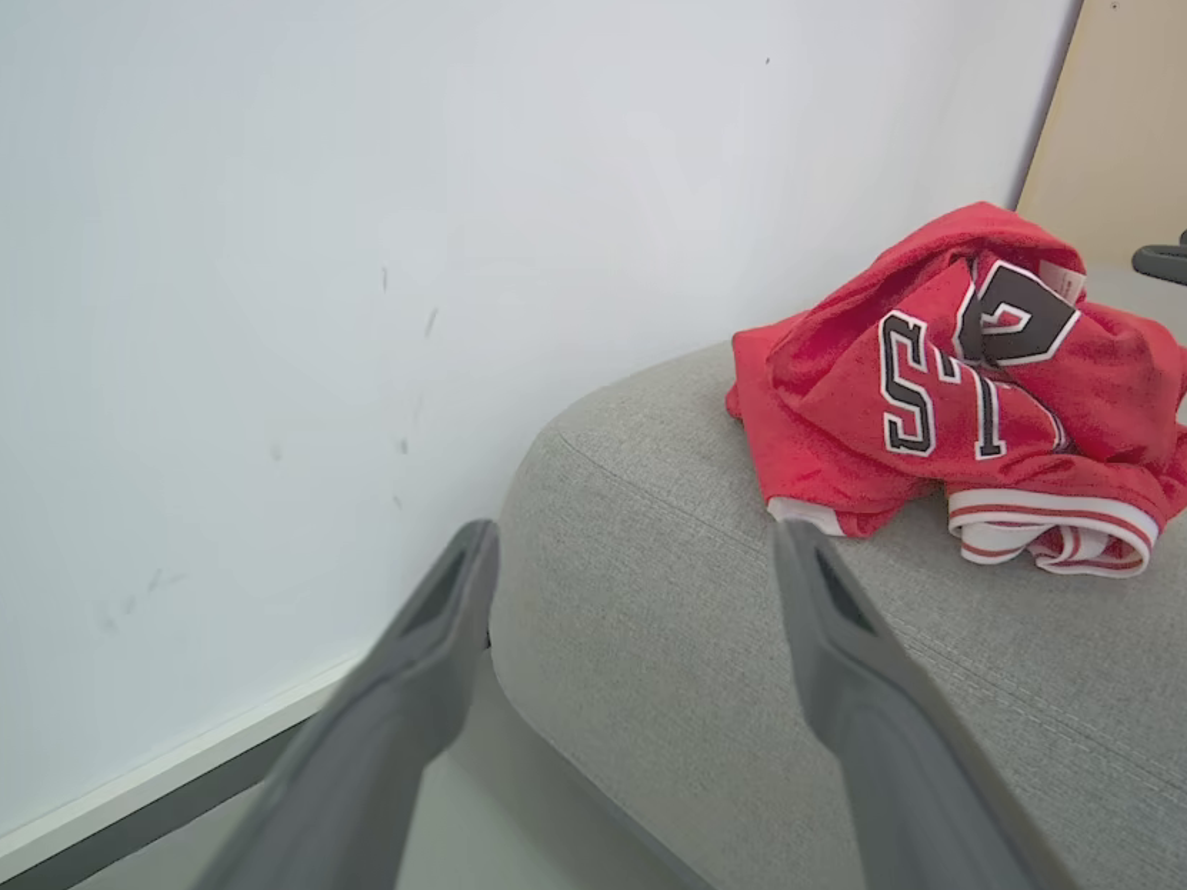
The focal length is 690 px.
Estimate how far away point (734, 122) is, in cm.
64.9
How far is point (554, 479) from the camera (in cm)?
43.2
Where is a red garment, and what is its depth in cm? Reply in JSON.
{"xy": [963, 379], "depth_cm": 29.9}
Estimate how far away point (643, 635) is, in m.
0.391
